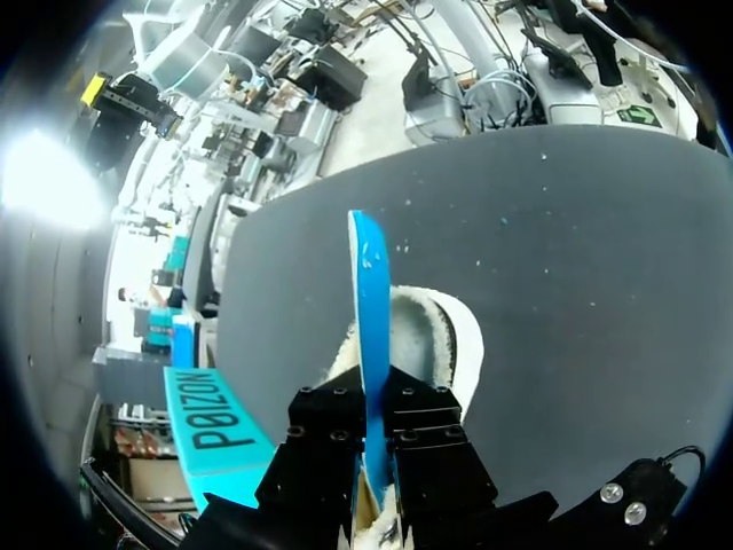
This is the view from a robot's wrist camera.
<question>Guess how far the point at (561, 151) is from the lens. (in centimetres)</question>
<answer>12 centimetres</answer>
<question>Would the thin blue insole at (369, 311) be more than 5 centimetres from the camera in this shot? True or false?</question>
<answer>True</answer>
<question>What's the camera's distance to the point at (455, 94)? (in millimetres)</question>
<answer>653 millimetres</answer>
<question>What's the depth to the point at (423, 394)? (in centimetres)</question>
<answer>8 centimetres</answer>
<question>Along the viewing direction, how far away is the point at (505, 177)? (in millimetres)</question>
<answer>151 millimetres</answer>
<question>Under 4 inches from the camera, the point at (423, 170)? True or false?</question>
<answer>False</answer>
